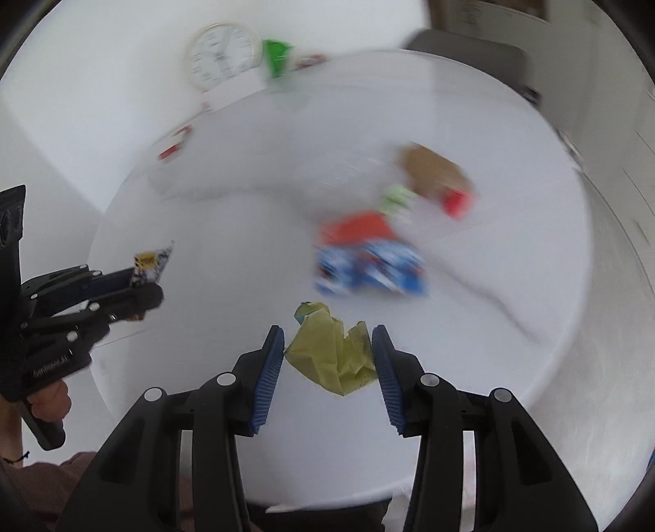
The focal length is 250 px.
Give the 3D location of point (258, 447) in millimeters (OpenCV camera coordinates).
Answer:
(-71, 184, 208)

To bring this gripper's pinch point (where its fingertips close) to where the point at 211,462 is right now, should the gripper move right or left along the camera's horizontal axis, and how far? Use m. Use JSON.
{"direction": "left", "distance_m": 0.028}

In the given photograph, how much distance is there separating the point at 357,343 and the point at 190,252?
1.129 feet

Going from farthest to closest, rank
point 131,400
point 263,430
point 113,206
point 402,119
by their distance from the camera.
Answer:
point 113,206 > point 402,119 > point 131,400 > point 263,430

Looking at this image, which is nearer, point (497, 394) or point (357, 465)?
point (497, 394)

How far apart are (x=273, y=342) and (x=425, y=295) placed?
0.18m

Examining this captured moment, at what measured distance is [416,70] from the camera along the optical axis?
49.0cm

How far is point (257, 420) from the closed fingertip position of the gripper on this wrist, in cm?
6.6

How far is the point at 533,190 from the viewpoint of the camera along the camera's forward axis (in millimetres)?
256

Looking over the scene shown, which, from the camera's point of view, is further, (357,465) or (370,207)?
(370,207)

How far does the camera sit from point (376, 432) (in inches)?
7.60

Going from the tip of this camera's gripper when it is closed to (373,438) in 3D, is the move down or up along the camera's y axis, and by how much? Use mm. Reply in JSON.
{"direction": "down", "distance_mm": 117}

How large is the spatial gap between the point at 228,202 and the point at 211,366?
26.0 centimetres

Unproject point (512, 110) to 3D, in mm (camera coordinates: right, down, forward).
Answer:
(392, -337, 342)

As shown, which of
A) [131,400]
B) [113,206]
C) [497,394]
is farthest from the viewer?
[113,206]

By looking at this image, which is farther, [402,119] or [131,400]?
[402,119]

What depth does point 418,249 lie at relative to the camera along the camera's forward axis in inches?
10.43

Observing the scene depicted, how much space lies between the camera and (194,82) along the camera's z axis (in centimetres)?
57.6

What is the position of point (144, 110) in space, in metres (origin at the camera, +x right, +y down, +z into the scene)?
(-0.663, -0.582, 0.601)

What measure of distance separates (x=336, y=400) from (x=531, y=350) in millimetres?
203

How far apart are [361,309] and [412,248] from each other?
8.3 cm

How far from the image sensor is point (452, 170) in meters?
0.24

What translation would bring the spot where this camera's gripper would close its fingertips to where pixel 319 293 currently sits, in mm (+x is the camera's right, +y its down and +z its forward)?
(-9, -11, 143)

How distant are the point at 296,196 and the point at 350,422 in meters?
0.29

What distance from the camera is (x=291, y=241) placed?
31.4cm

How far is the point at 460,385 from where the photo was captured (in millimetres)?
192

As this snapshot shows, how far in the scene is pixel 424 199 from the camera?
0.958 ft
